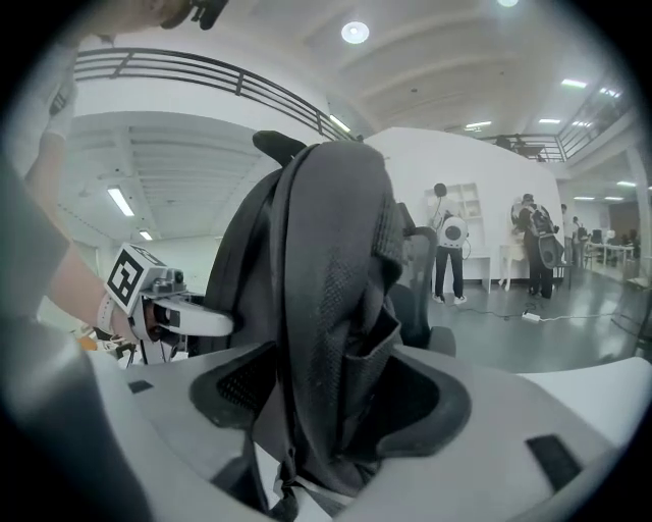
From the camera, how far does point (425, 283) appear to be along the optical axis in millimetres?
671

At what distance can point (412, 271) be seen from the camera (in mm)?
705

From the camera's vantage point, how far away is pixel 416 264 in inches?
27.13

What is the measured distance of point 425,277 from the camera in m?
0.67
